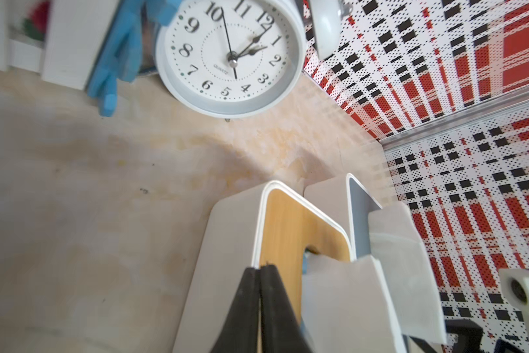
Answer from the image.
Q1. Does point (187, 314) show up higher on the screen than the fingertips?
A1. no

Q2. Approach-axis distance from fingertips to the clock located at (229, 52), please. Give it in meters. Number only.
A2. 0.107

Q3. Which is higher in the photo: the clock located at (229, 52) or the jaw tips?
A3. the clock located at (229, 52)

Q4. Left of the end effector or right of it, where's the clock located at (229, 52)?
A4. left

